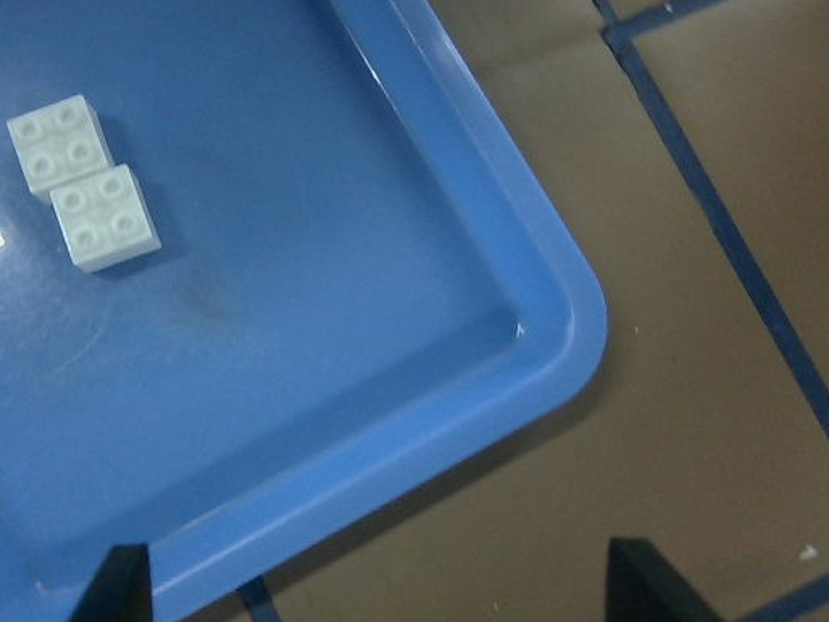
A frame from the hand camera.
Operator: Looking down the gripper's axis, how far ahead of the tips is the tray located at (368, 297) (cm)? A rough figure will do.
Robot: 15
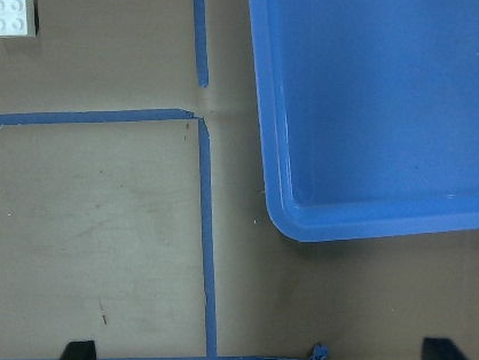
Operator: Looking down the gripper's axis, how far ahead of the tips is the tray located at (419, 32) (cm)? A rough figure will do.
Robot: 32
